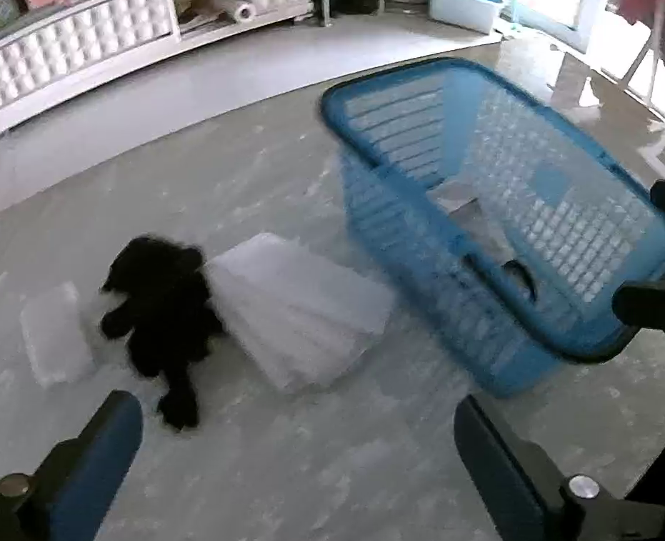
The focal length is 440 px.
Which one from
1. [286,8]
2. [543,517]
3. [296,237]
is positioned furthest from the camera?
[286,8]

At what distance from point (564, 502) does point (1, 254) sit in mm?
509

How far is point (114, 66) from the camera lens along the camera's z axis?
1.256 metres

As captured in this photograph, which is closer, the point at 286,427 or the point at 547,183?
the point at 286,427

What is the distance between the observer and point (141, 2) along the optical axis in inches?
45.59

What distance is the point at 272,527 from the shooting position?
246 millimetres

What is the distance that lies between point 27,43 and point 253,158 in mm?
1208

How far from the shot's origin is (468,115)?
1.208 feet

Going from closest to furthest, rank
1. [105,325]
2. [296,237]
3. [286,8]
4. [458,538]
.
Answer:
[458,538] < [105,325] < [296,237] < [286,8]

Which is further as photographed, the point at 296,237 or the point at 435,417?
the point at 296,237

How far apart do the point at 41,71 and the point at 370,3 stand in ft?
4.373

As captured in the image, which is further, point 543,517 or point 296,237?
point 296,237

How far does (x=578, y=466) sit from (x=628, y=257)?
159mm

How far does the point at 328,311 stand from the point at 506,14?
2.002 m

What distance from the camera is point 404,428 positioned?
11.37 inches

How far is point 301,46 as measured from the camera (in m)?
1.465

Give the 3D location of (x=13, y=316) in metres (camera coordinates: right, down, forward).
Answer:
(-0.297, 0.044, 0.329)

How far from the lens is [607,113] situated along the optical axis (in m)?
0.548

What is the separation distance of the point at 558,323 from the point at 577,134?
0.153 m

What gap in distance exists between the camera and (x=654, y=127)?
0.542m

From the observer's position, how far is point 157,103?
124.8cm

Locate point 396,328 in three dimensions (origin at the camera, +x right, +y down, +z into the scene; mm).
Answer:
(50, 45, 334)

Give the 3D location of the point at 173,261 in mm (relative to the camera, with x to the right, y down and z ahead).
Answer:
(-119, -7, 312)
